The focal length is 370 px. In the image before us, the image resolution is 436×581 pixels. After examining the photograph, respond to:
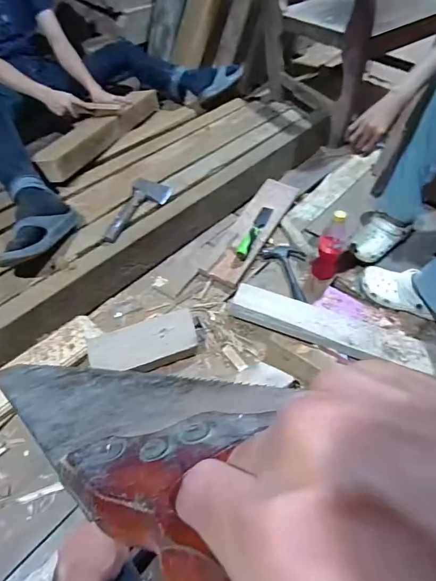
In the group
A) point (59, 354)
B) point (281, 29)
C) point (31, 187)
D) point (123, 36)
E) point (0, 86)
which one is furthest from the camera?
point (123, 36)

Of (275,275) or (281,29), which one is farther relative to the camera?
(281,29)

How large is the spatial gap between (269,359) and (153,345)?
27.1 centimetres

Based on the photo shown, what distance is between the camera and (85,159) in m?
1.156

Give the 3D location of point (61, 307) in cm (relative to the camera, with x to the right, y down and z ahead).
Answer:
(-37.8, 4.2, 89.2)

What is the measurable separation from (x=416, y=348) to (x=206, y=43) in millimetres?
1480

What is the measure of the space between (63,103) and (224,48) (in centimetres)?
76.5

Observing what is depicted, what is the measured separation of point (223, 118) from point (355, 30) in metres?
0.506

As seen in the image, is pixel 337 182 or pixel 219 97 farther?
pixel 219 97

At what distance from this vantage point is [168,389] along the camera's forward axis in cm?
25.4

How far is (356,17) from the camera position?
44.95 inches

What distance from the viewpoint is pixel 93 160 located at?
3.890ft

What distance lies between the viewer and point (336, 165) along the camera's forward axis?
1.342 m

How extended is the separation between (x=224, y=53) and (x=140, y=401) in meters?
1.764

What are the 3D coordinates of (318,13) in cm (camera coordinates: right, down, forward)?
(36.3, -100.4, 133.2)

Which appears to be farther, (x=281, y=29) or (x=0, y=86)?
(x=281, y=29)

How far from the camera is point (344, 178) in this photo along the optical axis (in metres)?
1.297

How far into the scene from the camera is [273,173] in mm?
1264

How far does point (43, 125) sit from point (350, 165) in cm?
118.1

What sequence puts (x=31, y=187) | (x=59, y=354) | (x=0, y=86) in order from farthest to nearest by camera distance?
1. (x=0, y=86)
2. (x=31, y=187)
3. (x=59, y=354)

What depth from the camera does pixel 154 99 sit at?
1.480 metres

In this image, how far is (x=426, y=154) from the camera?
1.012m

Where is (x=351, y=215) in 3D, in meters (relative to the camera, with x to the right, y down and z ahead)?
(0.439, -0.248, 1.213)
